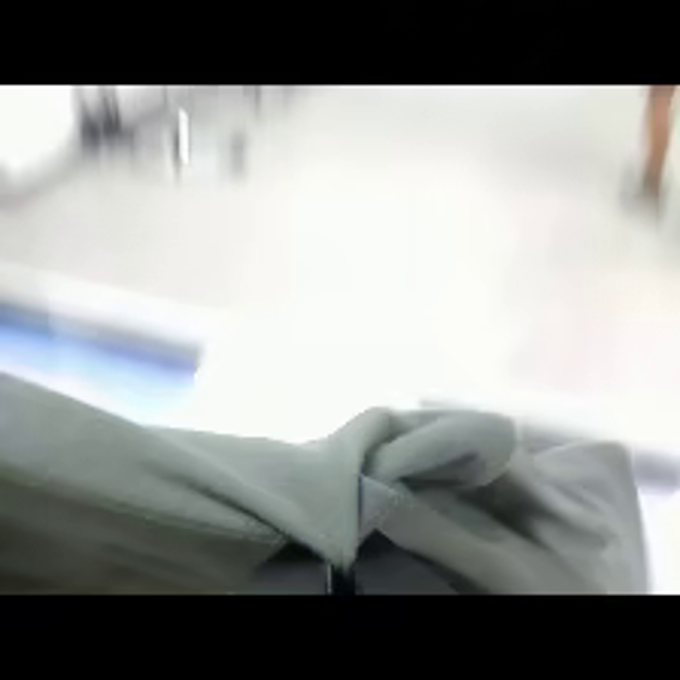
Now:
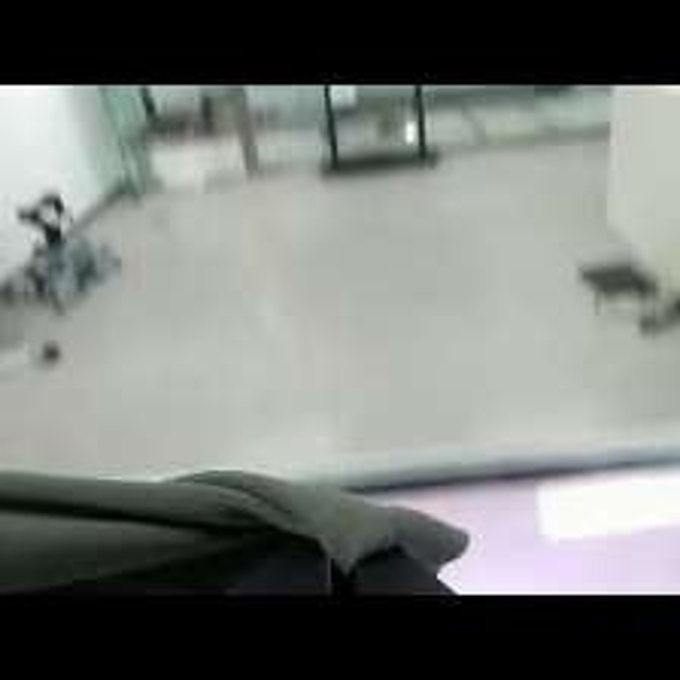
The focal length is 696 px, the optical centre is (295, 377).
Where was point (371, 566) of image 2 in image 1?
on the gripper
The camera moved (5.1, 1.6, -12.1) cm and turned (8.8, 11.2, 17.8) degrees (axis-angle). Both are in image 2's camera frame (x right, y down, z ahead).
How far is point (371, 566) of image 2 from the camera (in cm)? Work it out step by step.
In image 1: it moves with the camera, so can't triangulate
Estimated depth ≈ 12.8 cm
